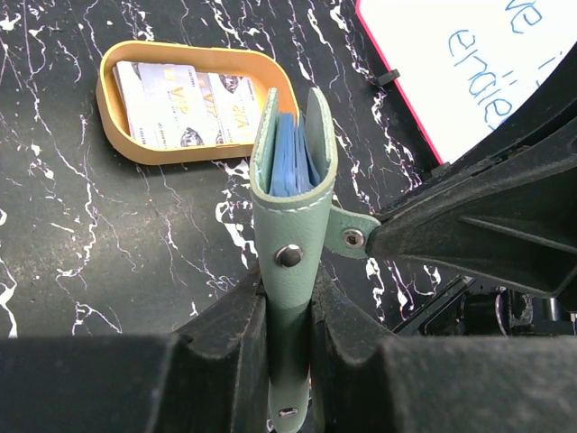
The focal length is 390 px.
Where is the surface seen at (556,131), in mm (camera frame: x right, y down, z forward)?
(92, -29, 131)

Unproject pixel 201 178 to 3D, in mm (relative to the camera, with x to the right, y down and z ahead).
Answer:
(-85, -37, 382)

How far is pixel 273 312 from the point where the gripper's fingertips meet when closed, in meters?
0.045

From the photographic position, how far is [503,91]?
53.2 centimetres

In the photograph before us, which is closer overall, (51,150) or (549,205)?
(549,205)

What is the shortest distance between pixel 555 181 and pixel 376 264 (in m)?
0.351

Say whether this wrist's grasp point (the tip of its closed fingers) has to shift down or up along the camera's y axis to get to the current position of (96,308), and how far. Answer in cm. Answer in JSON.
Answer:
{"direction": "down", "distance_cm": 5.3}

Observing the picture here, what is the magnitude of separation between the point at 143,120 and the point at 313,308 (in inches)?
11.74

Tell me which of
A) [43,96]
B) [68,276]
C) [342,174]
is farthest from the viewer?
[342,174]

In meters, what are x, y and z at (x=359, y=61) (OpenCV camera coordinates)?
(0.103, -0.223, 0.562)

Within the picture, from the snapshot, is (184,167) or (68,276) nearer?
(68,276)

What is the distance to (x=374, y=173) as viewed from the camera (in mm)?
519

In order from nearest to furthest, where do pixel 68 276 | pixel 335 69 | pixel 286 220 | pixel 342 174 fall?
1. pixel 286 220
2. pixel 68 276
3. pixel 342 174
4. pixel 335 69

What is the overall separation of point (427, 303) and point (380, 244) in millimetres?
406

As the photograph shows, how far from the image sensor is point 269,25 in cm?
48.2

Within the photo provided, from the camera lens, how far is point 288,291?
0.323 ft

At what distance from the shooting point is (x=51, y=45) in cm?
33.8

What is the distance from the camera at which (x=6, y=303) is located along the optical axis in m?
0.277

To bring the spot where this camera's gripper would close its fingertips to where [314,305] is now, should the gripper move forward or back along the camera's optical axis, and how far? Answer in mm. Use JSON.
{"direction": "back", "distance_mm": 52}

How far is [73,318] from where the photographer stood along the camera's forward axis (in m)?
0.297

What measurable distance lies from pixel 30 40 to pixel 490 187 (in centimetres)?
37.4

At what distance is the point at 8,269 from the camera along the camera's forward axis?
0.283 m

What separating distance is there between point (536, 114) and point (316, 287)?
0.349 feet

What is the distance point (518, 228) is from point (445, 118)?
45.3cm

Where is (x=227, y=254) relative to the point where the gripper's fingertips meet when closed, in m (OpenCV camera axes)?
(-0.059, 0.018, 0.228)

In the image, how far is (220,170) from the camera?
1.300 ft

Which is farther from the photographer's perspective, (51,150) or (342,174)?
(342,174)
